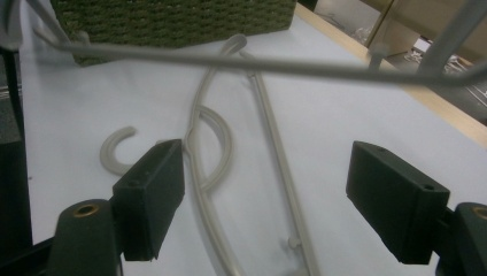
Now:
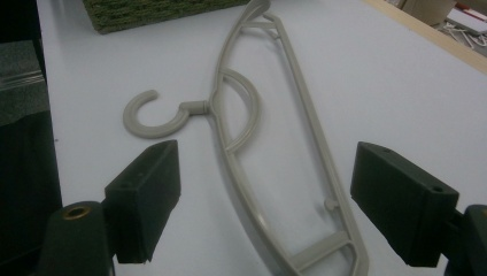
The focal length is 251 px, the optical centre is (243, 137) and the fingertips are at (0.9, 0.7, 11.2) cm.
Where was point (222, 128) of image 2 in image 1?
[196, 165]
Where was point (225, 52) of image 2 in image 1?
[203, 88]
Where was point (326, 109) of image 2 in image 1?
[295, 147]
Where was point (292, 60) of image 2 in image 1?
[264, 98]
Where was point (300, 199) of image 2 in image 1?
[266, 237]
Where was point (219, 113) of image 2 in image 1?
[194, 150]
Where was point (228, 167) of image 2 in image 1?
[201, 205]
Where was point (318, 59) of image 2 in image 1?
[289, 96]
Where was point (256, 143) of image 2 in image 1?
[228, 181]
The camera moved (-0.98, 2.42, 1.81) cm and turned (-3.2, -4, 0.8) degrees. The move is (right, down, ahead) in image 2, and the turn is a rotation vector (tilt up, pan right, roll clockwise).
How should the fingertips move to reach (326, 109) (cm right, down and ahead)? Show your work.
Match in image 1: (295, 147)
Lens distortion: small
Corrected for the turn = (295, 147) rotated by (3.2, 4, -0.8) degrees = (314, 132)
Shift in y = 132 − 109 = 23 px
Pixels from centre = 132 − 137 = -5 px
Depth = (focal length × move down − pixels from centre × move ahead) / shift = (251 × 2.42 − (-5) × 1.81) / 23 = (607.42 − (-9.05)) / 23 = 616.47 / 23 = 26.8 cm
Right of the camera = (x − centre x) × depth / focal length = (326 − 243) × 26.8 / 251 = 8.9 cm
Down from the camera = (y − centre y) × depth / focal length = (109 − 137) × 26.8 / 251 = -3.0 cm
From the fingertips = (right, down, depth) − fingertips = (8.9, -3.0, 26.8) − (0.9, 0.7, 11.2) = (8.0, -3.7, 15.6) cm
Between the fingers? no
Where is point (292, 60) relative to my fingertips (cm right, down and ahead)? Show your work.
Match in image 1: (264, 98)
Lens distortion: small
Corrected for the turn = (264, 98) rotated by (3.2, 4, -0.8) degrees = (281, 83)
Shift in y = 83 − 60 = 23 px
Pixels from centre = 83 − 137 = -54 px
Depth = (focal length × move down − pixels from centre × move ahead) / shift = (251 × 2.42 − (-54) × 1.81) / 23 = (607.42 − (-97.74)) / 23 = 705.16 / 23 = 30.7 cm
Right of the camera = (x − centre x) × depth / focal length = (292 − 243) × 30.7 / 251 = 6.0 cm
Down from the camera = (y − centre y) × depth / focal length = (60 − 137) × 30.7 / 251 = -9.4 cm
From the fingertips = (right, down, depth) − fingertips = (6.0, -9.4, 30.7) − (0.9, 0.7, 11.2) = (5.1, -10.1, 19.5) cm
Between the fingers? no
